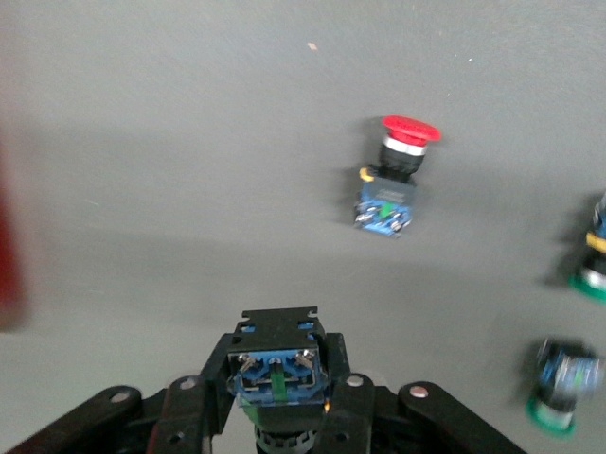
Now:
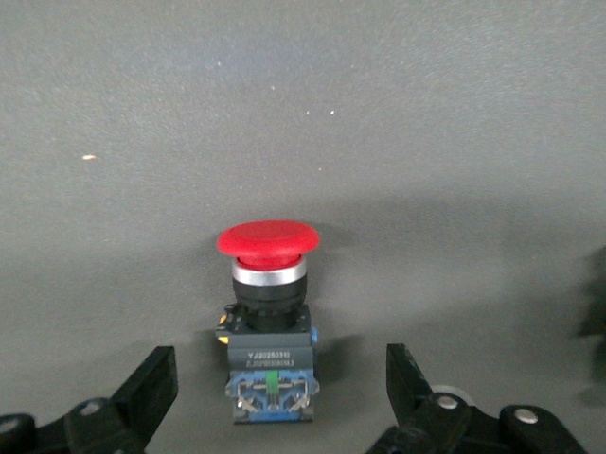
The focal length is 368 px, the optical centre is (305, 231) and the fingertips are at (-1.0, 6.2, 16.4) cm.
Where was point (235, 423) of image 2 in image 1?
[354, 227]
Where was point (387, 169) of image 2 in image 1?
[488, 105]
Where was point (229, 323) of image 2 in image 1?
[368, 172]
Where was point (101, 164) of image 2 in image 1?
[318, 53]
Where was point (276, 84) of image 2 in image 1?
[443, 31]
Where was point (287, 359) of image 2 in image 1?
[400, 198]
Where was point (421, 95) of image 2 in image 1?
[529, 63]
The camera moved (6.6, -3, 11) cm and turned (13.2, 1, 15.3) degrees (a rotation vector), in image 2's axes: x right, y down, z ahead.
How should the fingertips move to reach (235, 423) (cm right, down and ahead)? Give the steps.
Match in image 1: (354, 227)
Lens distortion: small
With the camera's turn undone = (354, 227) rotated by (-13.2, -1, -15.3) degrees = (357, 300)
Shift in y = 300 - 423 = -123 px
Pixels from centre = 300 - 231 = 69 px
Depth = (focal length * move down - pixels from centre * move ahead) / shift = (368 * (-3) - 69 * 11) / (-123) = (-1104 - 759) / (-123) = -1863 / (-123) = 15.1 cm
Right of the camera = (x - centre x) * depth / focal length = (235 - 305) * 15.1 / 368 = -2.9 cm
Down from the camera = (y - centre y) * depth / focal length = (423 - 231) * 15.1 / 368 = 7.9 cm
Offset = (right, down, depth) - fingertips = (-2.9, 7.9, 15.1) - (-1.0, 6.2, 16.4) = (-1.9, 1.7, -1.3) cm
Between the fingers? maybe
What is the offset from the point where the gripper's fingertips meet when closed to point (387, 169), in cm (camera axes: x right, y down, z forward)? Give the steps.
Match in image 1: (488, 105)
Lens distortion: small
With the camera's turn undone = (488, 105) rotated by (-13.2, -1, -15.3) degrees = (443, 155)
Shift in x = 443 - 387 = 56 px
Pixels from centre = 443 - 305 = 138 px
Depth = (focal length * move right - pixels from centre * move ahead) / shift = (368 * 6.6 - 138 * 11) / 56 = (2428.8 - 1518) / 56 = 910.8 / 56 = 16.3 cm
Right of the camera = (x - centre x) * depth / focal length = (387 - 305) * 16.3 / 368 = 3.6 cm
Down from the camera = (y - centre y) * depth / focal length = (169 - 231) * 16.3 / 368 = -2.7 cm
Offset = (right, down, depth) - fingertips = (3.6, -2.7, 16.3) - (-1.0, 6.2, 16.4) = (4.6, -8.9, -0.1) cm
Between the fingers? no
